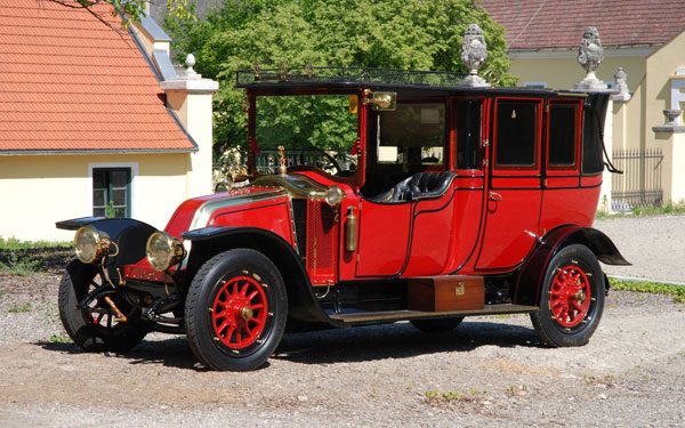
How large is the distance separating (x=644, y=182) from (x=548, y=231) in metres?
19.4

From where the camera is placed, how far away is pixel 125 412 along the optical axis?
6590 millimetres

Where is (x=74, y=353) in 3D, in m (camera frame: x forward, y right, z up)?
(8.69, -2.08, -1.08)

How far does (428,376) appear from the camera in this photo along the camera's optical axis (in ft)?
26.5

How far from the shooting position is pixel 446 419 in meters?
6.74

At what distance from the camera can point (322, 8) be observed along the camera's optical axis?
30781 mm

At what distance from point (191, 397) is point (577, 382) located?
284cm

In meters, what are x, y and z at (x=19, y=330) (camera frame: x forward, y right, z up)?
(10.17, -2.93, -1.06)

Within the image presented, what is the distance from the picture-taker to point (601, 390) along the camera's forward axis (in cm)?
780

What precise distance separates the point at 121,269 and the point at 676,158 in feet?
72.7

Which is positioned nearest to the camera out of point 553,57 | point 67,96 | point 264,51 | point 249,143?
point 249,143

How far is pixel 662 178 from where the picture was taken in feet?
92.3

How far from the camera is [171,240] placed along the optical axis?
25.6 feet

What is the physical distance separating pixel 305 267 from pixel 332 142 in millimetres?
2710

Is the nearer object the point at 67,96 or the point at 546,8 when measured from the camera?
the point at 67,96

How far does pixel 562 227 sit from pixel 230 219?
125 inches

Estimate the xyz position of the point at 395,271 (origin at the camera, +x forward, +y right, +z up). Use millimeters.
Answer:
(8898, 422, -454)

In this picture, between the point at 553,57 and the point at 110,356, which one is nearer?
the point at 110,356

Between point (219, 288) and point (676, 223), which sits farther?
point (676, 223)

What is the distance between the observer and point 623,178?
2797 cm

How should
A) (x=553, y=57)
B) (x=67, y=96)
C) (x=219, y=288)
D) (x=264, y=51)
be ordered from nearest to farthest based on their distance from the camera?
(x=219, y=288)
(x=67, y=96)
(x=264, y=51)
(x=553, y=57)

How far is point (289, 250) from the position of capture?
26.5 feet

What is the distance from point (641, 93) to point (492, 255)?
83.9 feet
